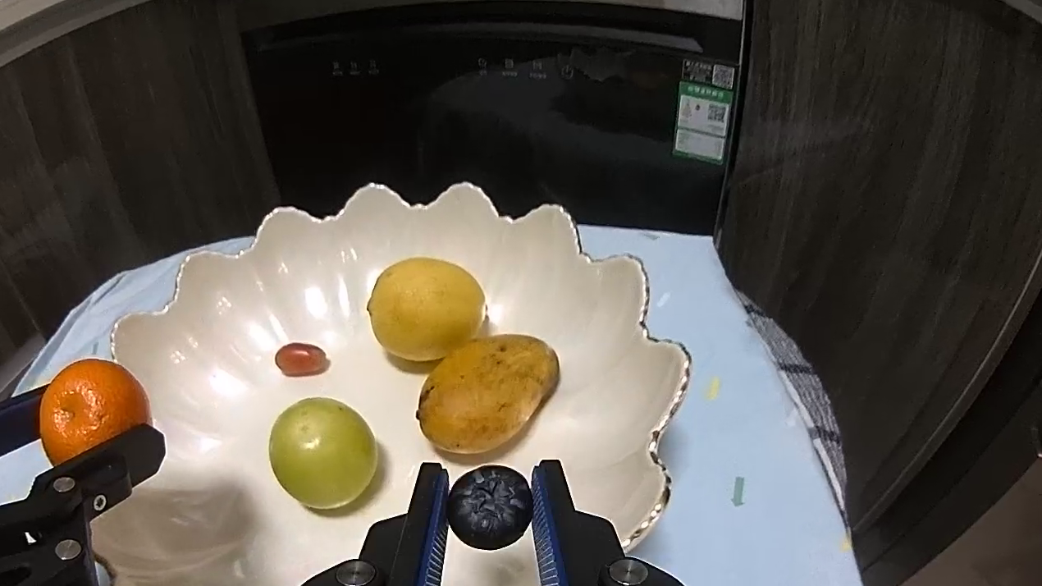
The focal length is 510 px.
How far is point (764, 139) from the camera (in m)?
0.34
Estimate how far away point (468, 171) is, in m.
0.51
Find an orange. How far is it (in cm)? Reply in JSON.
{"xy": [92, 409], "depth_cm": 12.7}
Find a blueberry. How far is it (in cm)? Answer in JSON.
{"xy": [490, 507], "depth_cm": 11.0}
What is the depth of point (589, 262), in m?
0.25
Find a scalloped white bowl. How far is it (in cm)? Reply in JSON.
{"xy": [211, 304], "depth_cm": 27.0}
